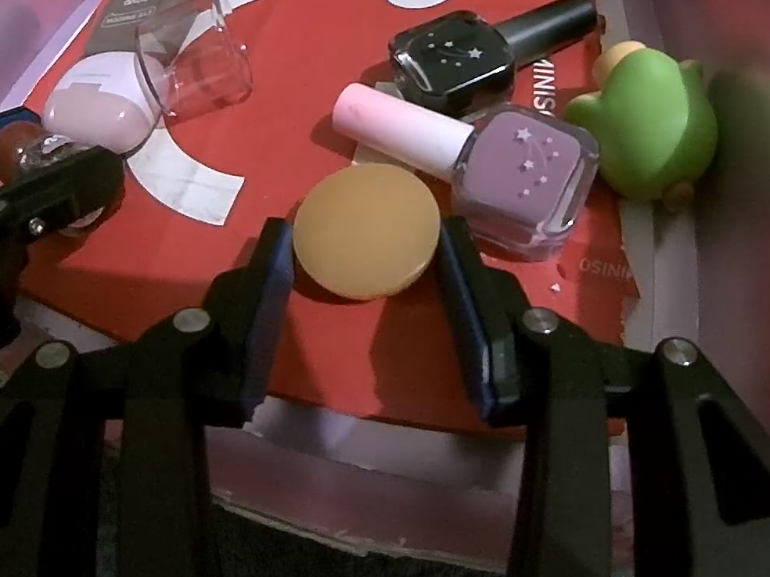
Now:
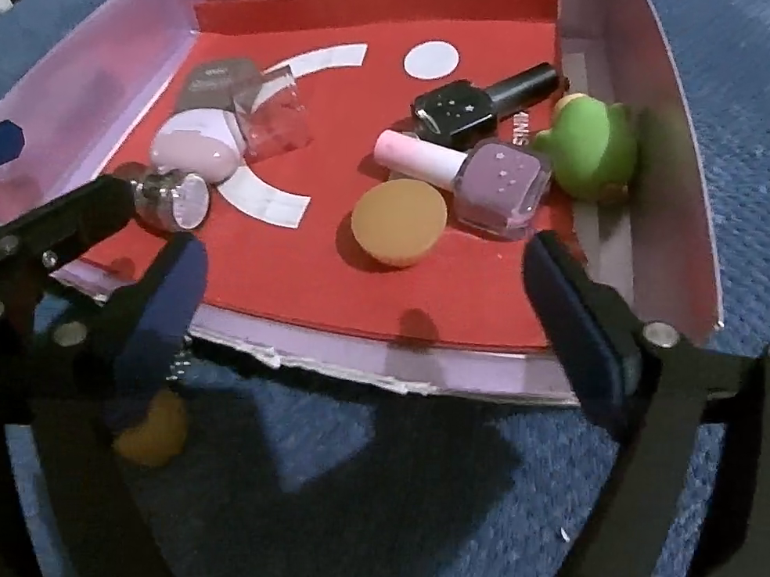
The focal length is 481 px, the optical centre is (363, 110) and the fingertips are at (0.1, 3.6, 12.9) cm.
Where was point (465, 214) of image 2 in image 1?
[468, 220]
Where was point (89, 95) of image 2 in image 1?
[5, 38]
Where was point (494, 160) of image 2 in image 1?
[514, 142]
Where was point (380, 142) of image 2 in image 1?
[343, 101]
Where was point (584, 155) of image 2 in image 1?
[651, 139]
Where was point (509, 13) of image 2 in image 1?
out of view
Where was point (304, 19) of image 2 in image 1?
out of view
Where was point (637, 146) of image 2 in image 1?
[717, 126]
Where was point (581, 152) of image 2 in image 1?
[646, 134]
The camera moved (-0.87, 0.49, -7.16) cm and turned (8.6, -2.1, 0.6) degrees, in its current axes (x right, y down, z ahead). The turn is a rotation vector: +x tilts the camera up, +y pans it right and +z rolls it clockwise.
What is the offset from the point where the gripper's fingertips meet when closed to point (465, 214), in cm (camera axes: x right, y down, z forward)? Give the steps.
Match in image 1: (468, 220)
Lens distortion: small
Without the rotation = (468, 220) rotated by (-8.6, 2.1, -0.6) degrees = (494, 299)
Shift in y = 299 - 214 = 85 px
Pixels from centre = 299 - 110 = 189 px
Depth = (focal length × move down - pixels from centre × move ahead) / shift = (481 × 0.49 - 189 × (-7.16)) / 85 = (235.69 - (-1353.24)) / 85 = 1588.93 / 85 = 18.7 cm
Right of the camera ≈ 4.1 cm
Down from the camera ≈ 4.2 cm
Offset = (right, down, depth) - fingertips = (4.1, 4.2, 18.7) - (0.1, 3.6, 12.9) = (4.0, 0.6, 5.8) cm
Between the fingers? no
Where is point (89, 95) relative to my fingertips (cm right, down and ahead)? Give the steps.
Match in image 1: (5, 38)
Lens distortion: too large to triangulate
Estimated depth ≈ 27.5 cm
Right of the camera ≈ -17.7 cm
Down from the camera ≈ -0.9 cm
Offset = (right, down, depth) - fingertips = (-17.7, -0.9, 27.5) - (0.1, 3.6, 12.9) = (-17.8, -4.5, 14.6) cm
Between the fingers? no
